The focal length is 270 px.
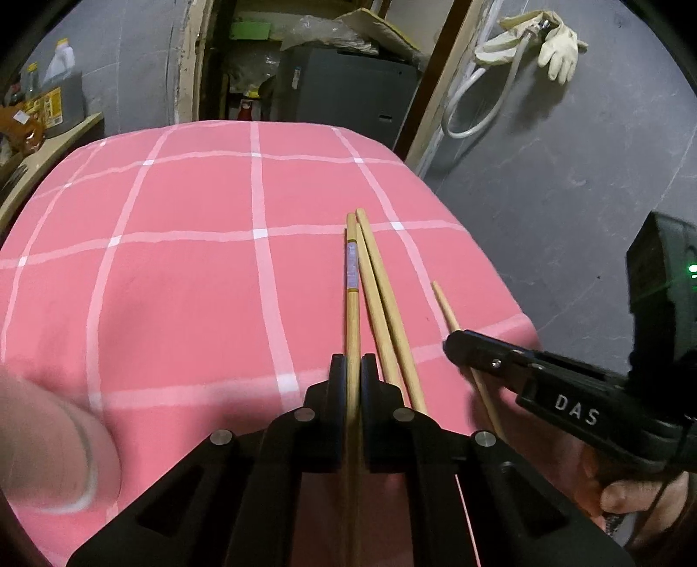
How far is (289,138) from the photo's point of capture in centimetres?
25.7

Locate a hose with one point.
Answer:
(513, 70)

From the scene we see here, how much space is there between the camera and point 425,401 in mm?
127

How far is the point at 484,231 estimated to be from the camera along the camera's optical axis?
2.408 ft

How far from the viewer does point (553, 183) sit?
48.3cm

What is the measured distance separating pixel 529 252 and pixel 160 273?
760mm

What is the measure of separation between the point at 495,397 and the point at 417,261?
0.111 metres

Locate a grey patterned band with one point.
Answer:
(352, 271)

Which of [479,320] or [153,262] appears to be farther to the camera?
[479,320]

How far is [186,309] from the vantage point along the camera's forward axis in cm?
12.3

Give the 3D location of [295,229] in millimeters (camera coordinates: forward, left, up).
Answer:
(179, 38, 45)

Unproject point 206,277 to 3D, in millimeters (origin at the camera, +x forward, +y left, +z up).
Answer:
(137, 82, 10)

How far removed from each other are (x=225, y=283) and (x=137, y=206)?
4.18 inches

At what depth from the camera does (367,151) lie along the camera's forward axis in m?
0.284

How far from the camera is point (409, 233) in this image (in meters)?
0.208

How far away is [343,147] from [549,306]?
0.625m

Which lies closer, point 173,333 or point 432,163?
point 173,333

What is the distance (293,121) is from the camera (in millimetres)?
885

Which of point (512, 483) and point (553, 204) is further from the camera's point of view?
point (553, 204)

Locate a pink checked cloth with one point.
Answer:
(174, 284)
